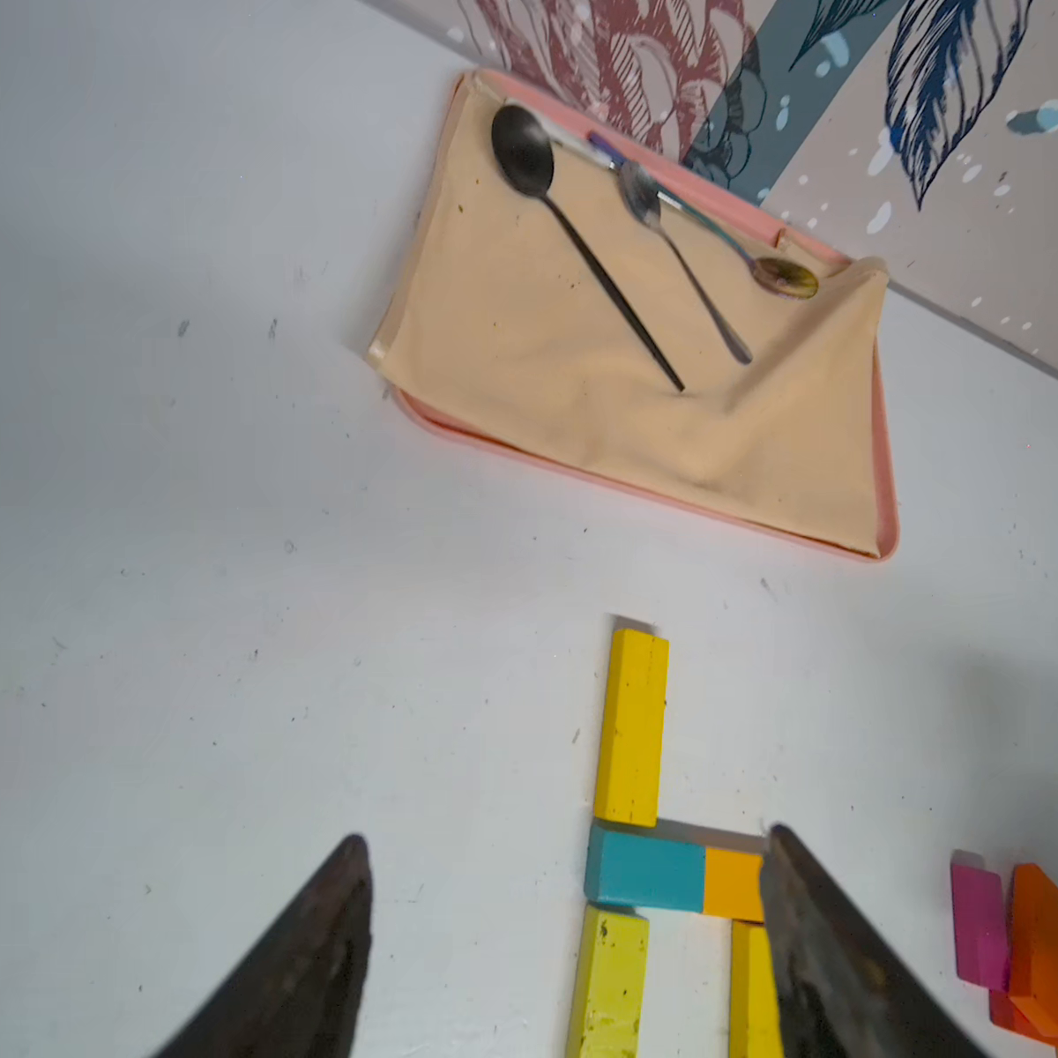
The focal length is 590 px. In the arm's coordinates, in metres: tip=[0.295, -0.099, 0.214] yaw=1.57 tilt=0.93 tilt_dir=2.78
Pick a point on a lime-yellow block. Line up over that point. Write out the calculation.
Lime-yellow block: pixel (750, 982)
Where the gripper would land: (370, 799)
Offset right in the image ~ 0.189 m
Offset up in the image ~ -0.082 m
Image right, in the arm's axes = (cos(yaw), sin(yaw)) = (cos(1.57), sin(1.57)) = (0.001, 1.000)
Image up, in the arm's axes = (-sin(yaw), cos(yaw)) = (-1.000, 0.001)
Move = offset right * image right + offset up * image up = 0.189 * (0.001, 1.000) + (-0.082) * (-1.000, 0.001) = (0.082, 0.189) m
Goal = tip + move = (0.295, -0.099) + (0.082, 0.189) = (0.377, 0.090) m
Length of the move = sqrt(0.082**2 + 0.189**2) = 0.206 m
Lined up before the move (within 0.02 m)? 0.206 >= 0.02, so no
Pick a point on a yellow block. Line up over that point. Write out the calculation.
Yellow block: pixel (632, 725)
Where the gripper would land: (370, 799)
Offset right in the image ~ 0.126 m
Offset up in the image ~ 0.031 m
Image right, in the arm's axes = (cos(yaw), sin(yaw)) = (cos(1.57), sin(1.57)) = (0.001, 1.000)
Image up, in the arm's axes = (-sin(yaw), cos(yaw)) = (-1.000, 0.001)
Move = offset right * image right + offset up * image up = 0.126 * (0.001, 1.000) + 0.031 * (-1.000, 0.001) = (-0.031, 0.126) m
Goal = tip + move = (0.295, -0.099) + (-0.031, 0.126) = (0.264, 0.027) m
Length of the move = sqrt((-0.031)**2 + 0.126**2) = 0.130 m
Lined up before the move (within 0.02 m)? 0.130 >= 0.02, so no
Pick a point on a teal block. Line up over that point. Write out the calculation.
Teal block: pixel (644, 872)
Where the gripper would land: (370, 799)
Offset right in the image ~ 0.130 m
Offset up in the image ~ -0.033 m
Image right, in the arm's axes = (cos(yaw), sin(yaw)) = (cos(1.57), sin(1.57)) = (0.001, 1.000)
Image up, in the arm's axes = (-sin(yaw), cos(yaw)) = (-1.000, 0.001)
Move = offset right * image right + offset up * image up = 0.130 * (0.001, 1.000) + (-0.033) * (-1.000, 0.001) = (0.033, 0.130) m
Goal = tip + move = (0.295, -0.099) + (0.033, 0.130) = (0.328, 0.031) m
Length of the move = sqrt(0.033**2 + 0.130**2) = 0.134 m
Lined up before the move (within 0.02 m)? 0.134 >= 0.02, so no
